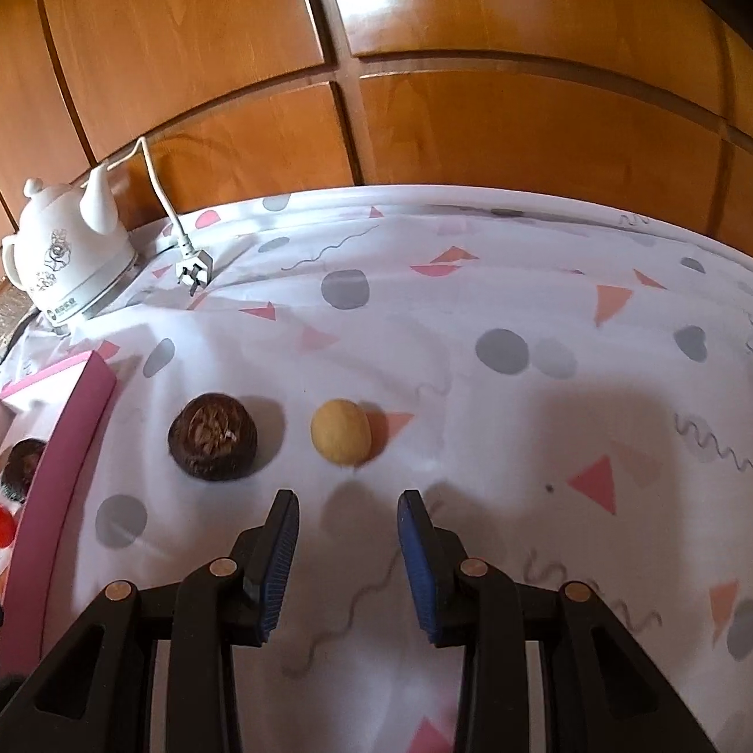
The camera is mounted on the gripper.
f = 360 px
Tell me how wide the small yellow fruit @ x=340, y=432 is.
Around 2.5 centimeters
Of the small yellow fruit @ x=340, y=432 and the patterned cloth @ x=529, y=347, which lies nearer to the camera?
The small yellow fruit
